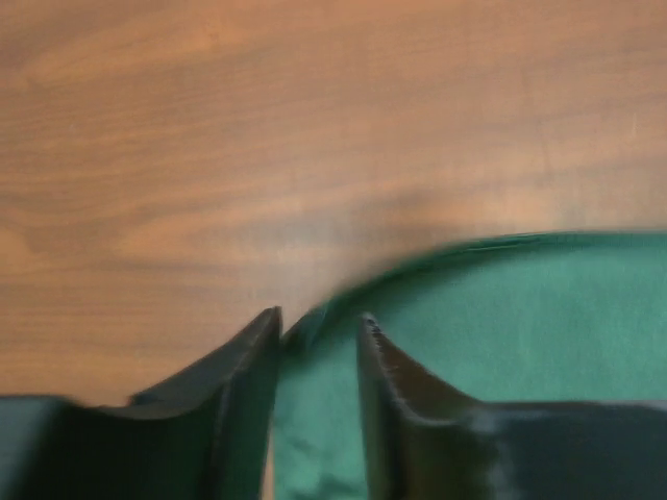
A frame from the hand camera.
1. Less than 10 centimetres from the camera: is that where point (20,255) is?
No.
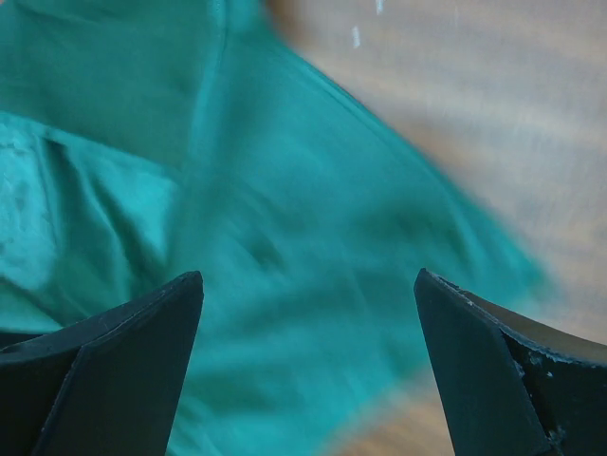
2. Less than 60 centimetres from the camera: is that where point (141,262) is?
Yes.
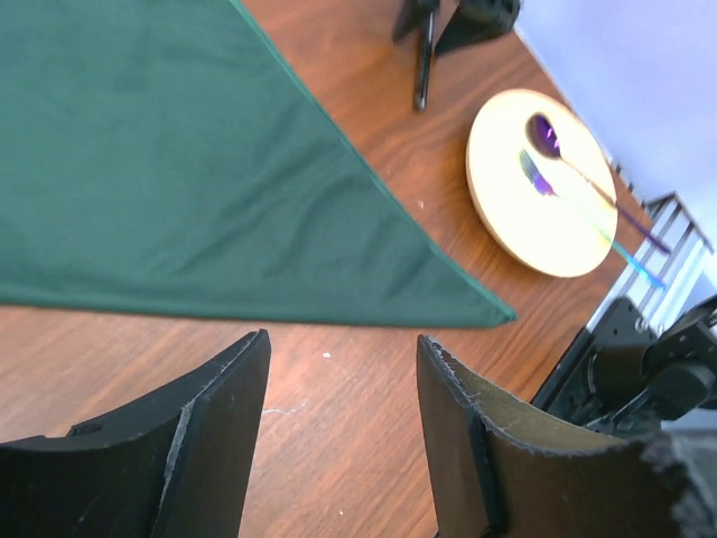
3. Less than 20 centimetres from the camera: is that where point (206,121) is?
No.
